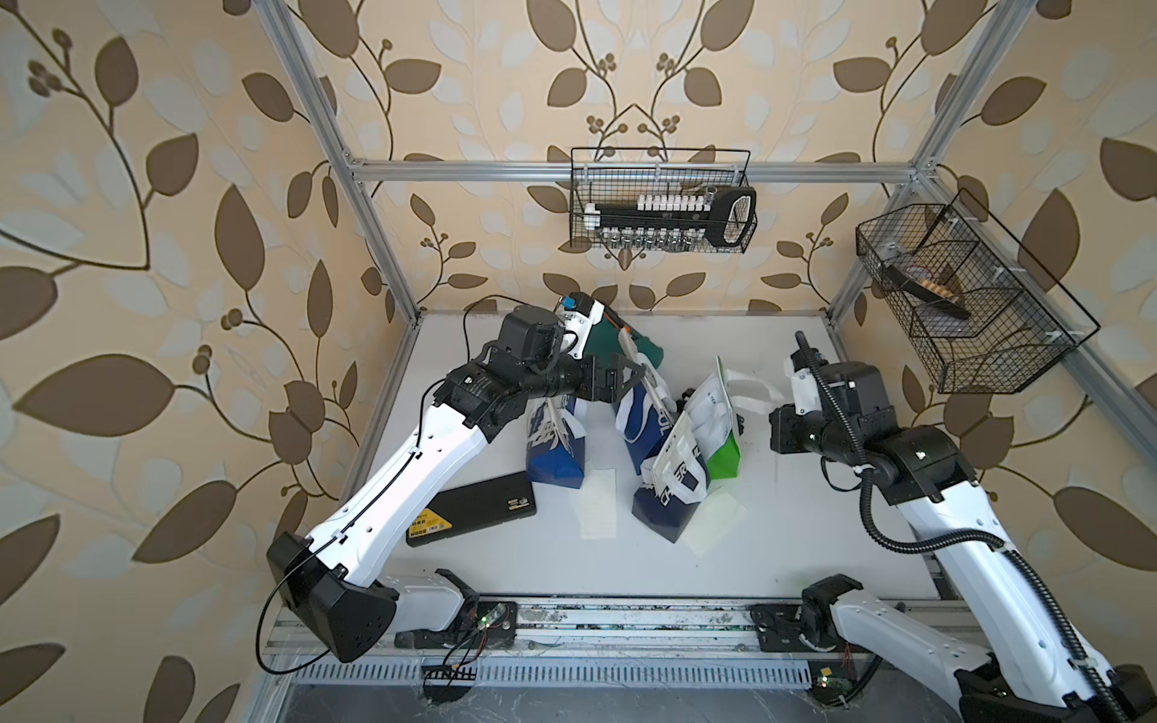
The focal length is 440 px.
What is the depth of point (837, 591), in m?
0.654
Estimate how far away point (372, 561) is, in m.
0.411
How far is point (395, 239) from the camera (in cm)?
108.6
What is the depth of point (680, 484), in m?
0.765
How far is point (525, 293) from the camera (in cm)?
121.4
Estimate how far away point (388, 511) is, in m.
0.420
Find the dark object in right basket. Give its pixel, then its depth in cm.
(925, 294), 75.6 cm
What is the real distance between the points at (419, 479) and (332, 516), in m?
0.083
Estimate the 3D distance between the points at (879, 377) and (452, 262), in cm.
97.4
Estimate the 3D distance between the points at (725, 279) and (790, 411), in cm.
63.4
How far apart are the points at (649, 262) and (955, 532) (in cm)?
85.2
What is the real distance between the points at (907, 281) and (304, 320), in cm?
107.9
